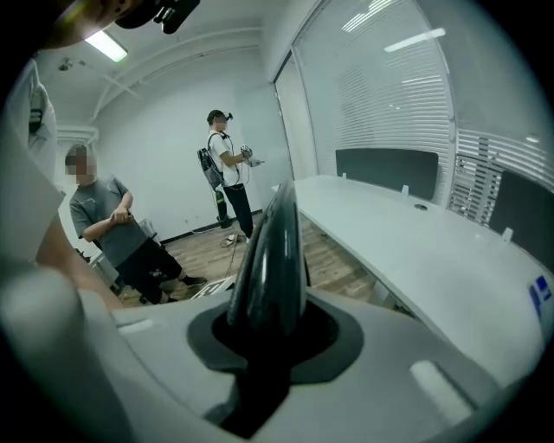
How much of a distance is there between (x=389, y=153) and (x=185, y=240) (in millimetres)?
3091

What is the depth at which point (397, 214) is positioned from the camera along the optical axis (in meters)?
0.423

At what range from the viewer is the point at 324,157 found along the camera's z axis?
1.214 meters

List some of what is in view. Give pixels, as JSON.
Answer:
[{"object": "standing person", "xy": [227, 163]}, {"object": "seated person", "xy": [112, 225]}]

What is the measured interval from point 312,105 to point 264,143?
1165 mm

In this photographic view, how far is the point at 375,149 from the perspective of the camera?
635 mm

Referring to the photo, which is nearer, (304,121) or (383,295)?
(383,295)

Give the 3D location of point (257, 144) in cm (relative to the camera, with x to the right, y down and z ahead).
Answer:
(-33.7, -134.2, 203.5)

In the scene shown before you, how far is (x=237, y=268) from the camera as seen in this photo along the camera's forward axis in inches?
55.77

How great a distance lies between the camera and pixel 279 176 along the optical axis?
91.94 inches

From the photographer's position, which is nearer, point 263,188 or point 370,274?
point 370,274

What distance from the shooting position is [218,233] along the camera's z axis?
229.9cm

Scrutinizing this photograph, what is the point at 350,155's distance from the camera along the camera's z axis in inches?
33.73

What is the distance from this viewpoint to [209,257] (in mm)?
1687

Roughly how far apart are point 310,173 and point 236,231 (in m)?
1.507

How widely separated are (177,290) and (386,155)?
223.9 cm

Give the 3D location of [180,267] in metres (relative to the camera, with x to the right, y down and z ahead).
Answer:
(-0.968, 0.452, 1.093)

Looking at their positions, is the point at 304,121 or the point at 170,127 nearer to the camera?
the point at 304,121
